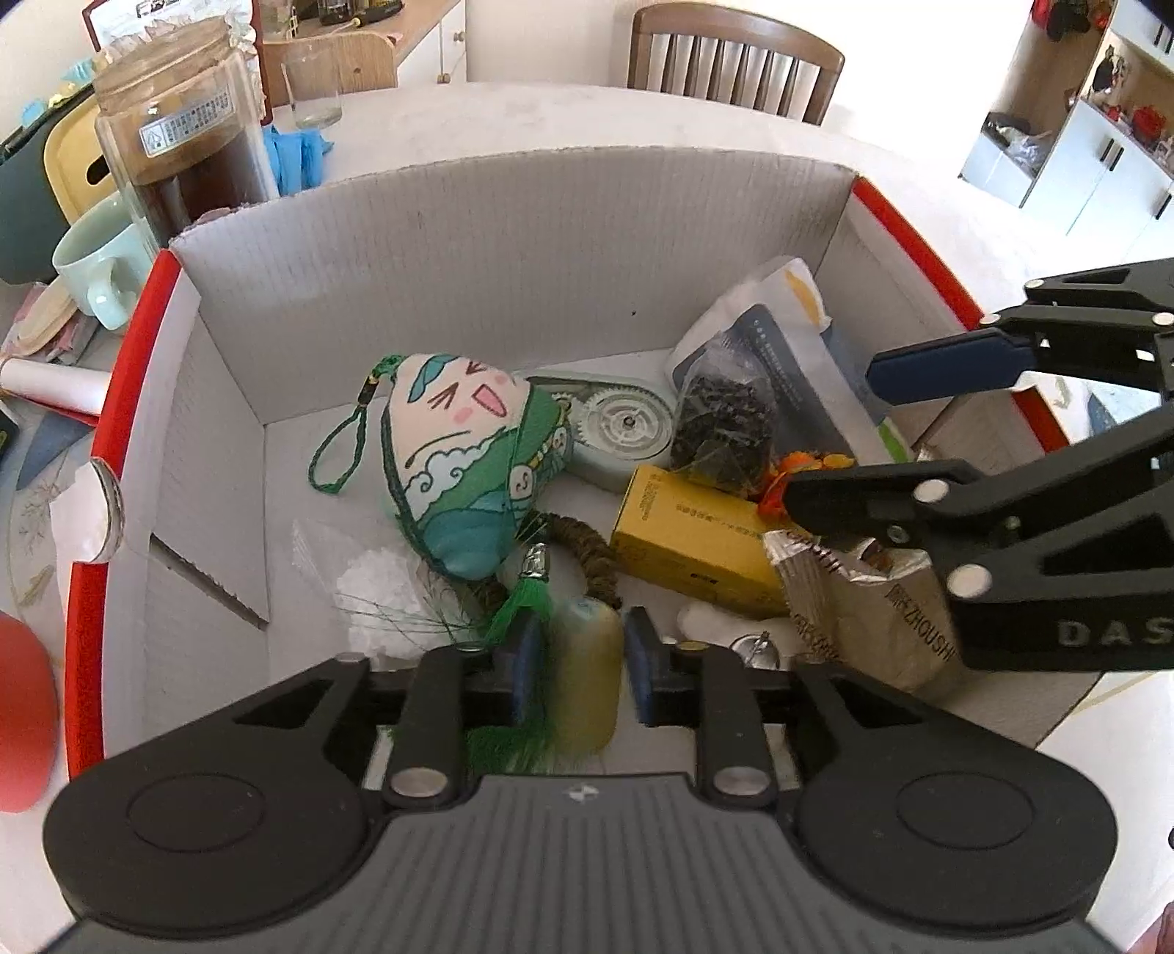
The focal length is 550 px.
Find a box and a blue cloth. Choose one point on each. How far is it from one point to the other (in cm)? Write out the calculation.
Box: at (687, 538), depth ~ 18.0 cm
Blue cloth: at (295, 153), depth ~ 31.5 cm
Difference across the image ~ 36.5 cm
Depth difference = 31.5 - 18.0 = 13.5 cm
Distance = sqrt(difference across the image**2 + depth difference**2) = sqrt(36.5**2 + 13.5**2) = 38.9 cm
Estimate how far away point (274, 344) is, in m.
0.189
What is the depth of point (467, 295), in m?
0.204
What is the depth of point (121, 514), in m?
0.100
